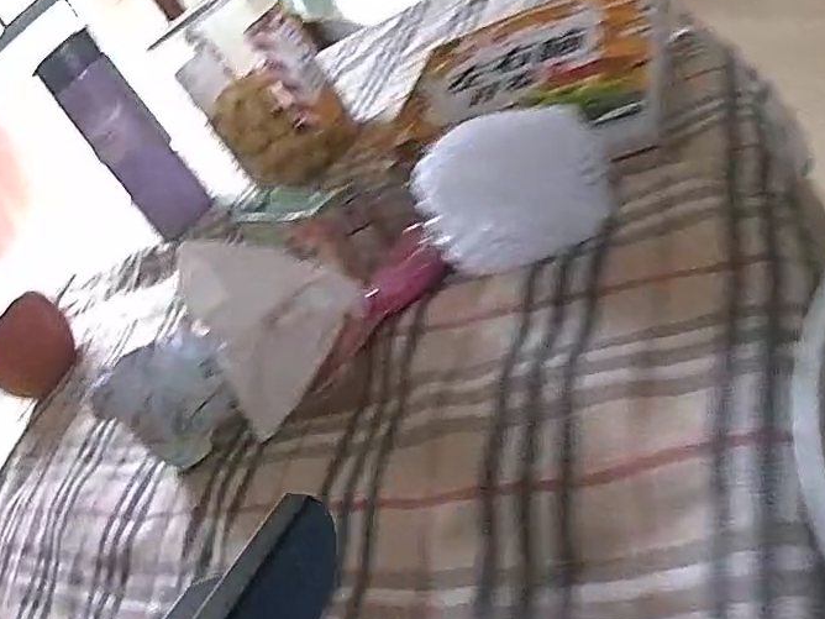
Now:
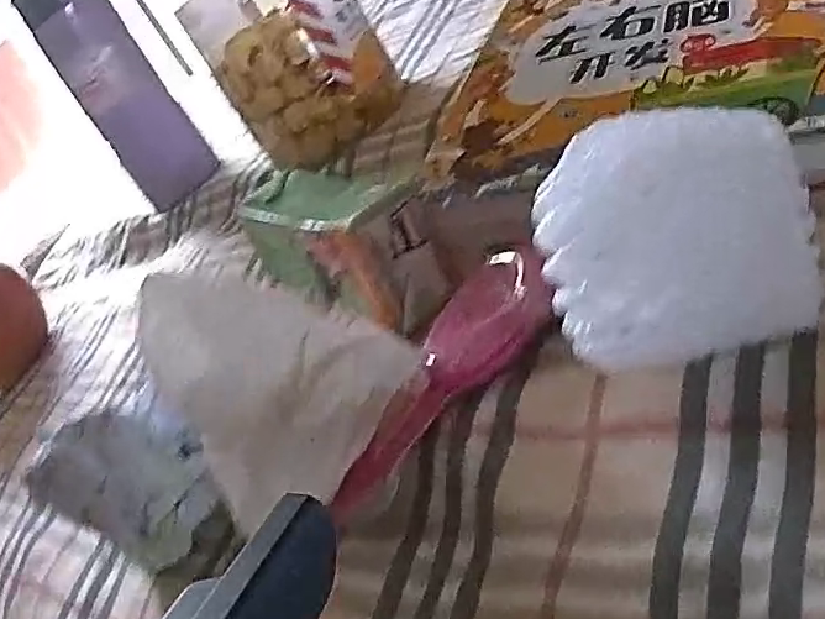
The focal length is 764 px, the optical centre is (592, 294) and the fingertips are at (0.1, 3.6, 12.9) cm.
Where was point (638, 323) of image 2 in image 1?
[480, 238]
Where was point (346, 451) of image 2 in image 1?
[317, 353]
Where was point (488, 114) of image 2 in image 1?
[413, 134]
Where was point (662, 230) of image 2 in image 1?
[502, 185]
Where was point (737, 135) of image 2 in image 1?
[549, 120]
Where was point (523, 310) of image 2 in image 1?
[426, 254]
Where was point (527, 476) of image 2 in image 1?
[429, 352]
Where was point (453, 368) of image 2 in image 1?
[384, 297]
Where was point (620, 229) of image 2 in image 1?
[474, 187]
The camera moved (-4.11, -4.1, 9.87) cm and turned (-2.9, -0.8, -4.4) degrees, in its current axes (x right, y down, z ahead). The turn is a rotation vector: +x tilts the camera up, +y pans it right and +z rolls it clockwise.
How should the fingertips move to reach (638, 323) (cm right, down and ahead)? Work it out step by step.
Match in image 1: (480, 238)
Lens distortion: small
Corrected for the turn = (480, 238) rotated by (2.9, 0.8, 4.4) degrees = (496, 191)
Disparity in x = 496 − 638 = -142 px
Pixels from centre = 496 − 592 = -96 px
Depth = (focal length × move right − pixels from centre × move ahead) ÷ disparity = (764 × (-4.11) − (-96) × 9.87) ÷ (-142) = (-3140.04 − (-947.52)) ÷ (-142) = -2192.52 ÷ (-142) = 15.4 cm
Right of the camera = (x − centre x) × depth ÷ focal length = (638 − 592) × 15.4 ÷ 764 = 0.9 cm
Down from the camera = (y − centre y) × depth ÷ focal length = (323 − 294) × 15.4 ÷ 764 = 0.6 cm
From the fingertips = (right, down, depth) − fingertips = (0.9, 0.6, 15.4) − (0.1, 3.6, 12.9) = (0.8, -3.0, 2.5) cm
Would the fingertips close on that exact spot? no
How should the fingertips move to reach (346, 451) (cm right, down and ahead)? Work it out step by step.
Match in image 1: (317, 353)
Lens distortion: small
Corrected for the turn = (317, 353) rotated by (2.9, 0.8, 4.4) degrees = (327, 293)
Disparity in y = 293 − 451 = -158 px
Pixels from centre = 293 − 294 = -1 px
Depth = (focal length × move down − pixels from centre × move ahead) ÷ disparity = (764 × (-4.1) − (-1) × 9.87) ÷ (-158) = (-3132.4 − (-9.87)) ÷ (-158) = -3122.53 ÷ (-158) = 19.8 cm
Right of the camera ≈ -6.7 cm
Down from the camera ≈ 4.3 cm
From the fingertips = (right, down, depth) − fingertips = (-6.7, 4.3, 19.8) − (0.1, 3.6, 12.9) = (-6.8, 0.7, 6.9) cm
Would the fingertips close on that exact spot? no
